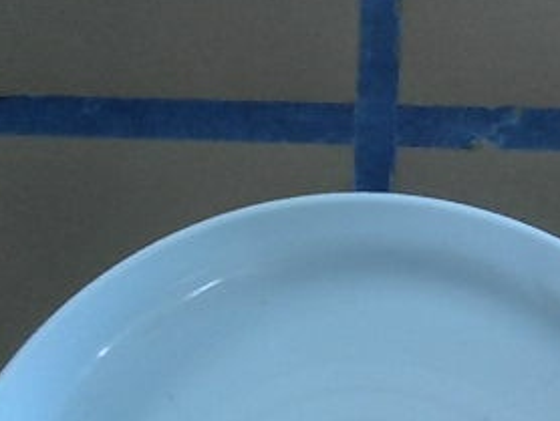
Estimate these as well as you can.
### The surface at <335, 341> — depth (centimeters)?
20.4 cm.

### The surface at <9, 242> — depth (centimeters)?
23.0 cm.

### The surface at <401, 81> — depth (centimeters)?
21.3 cm.

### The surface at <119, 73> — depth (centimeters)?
22.8 cm.

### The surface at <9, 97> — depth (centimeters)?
23.4 cm.

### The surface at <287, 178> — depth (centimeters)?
21.7 cm.

